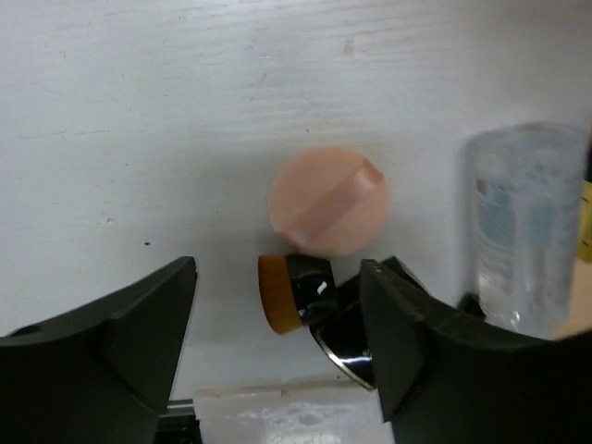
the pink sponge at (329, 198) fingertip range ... 4.6 cm
